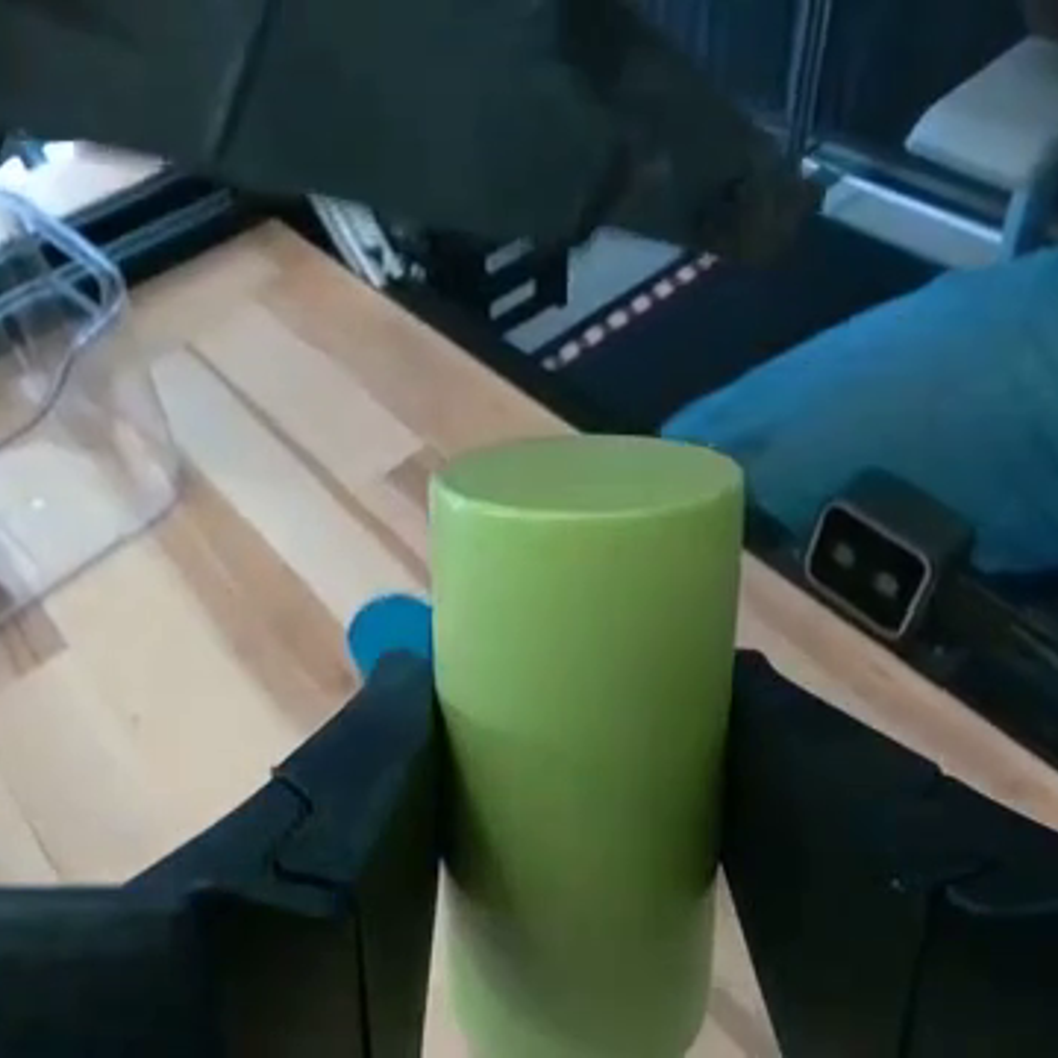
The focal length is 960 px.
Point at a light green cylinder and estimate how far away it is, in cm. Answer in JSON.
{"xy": [586, 524], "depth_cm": 7.8}
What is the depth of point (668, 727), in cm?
8.5
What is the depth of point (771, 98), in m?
2.103
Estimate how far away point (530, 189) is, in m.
0.085
